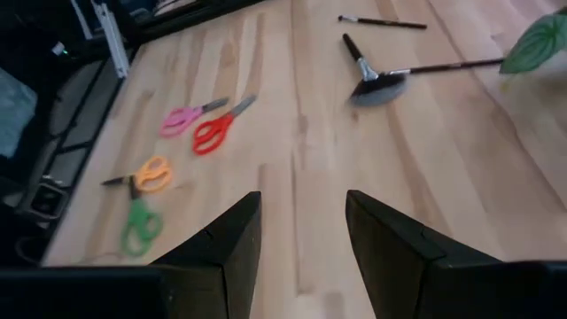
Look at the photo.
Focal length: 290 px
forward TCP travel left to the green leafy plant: 16.2 cm
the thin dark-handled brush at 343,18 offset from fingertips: 8.9 cm to the right, then 10.4 cm up, then 42.7 cm forward
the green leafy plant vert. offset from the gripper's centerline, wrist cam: 6.2 cm up
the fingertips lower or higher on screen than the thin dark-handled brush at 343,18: lower
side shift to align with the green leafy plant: 20.6 cm to the right
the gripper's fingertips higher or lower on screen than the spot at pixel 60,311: higher
